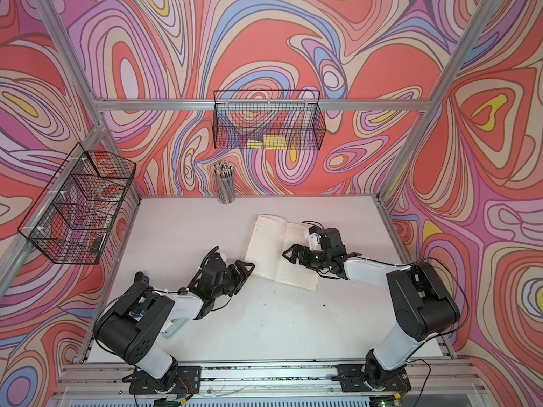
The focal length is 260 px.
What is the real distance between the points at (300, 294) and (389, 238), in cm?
47.9
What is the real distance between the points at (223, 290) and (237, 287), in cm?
6.0
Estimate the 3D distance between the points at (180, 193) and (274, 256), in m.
0.580
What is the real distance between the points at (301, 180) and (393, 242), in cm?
47.3
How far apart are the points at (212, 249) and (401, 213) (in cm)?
87.4
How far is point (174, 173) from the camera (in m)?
1.163
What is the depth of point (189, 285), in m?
0.755
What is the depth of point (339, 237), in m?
0.766
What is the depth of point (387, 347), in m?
0.610
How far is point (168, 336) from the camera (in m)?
0.811
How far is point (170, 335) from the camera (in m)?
0.814
